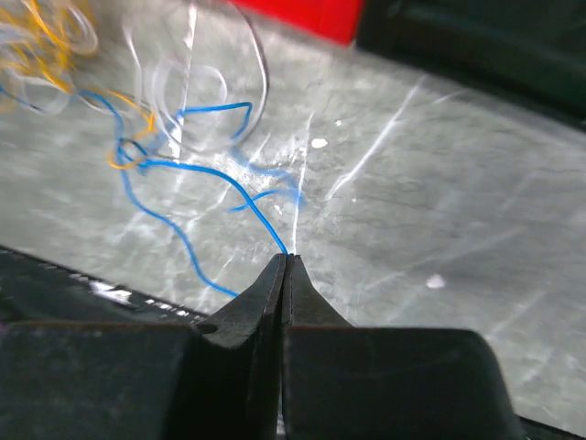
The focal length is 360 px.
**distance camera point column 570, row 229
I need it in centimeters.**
approx. 18.9 cm

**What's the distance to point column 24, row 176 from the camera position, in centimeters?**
approx. 25.0 cm

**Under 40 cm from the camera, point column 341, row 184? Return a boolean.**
true

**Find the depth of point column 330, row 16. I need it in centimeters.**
approx. 14.7 cm

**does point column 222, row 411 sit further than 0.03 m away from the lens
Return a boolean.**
true

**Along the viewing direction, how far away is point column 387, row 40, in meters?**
approx. 0.149 m

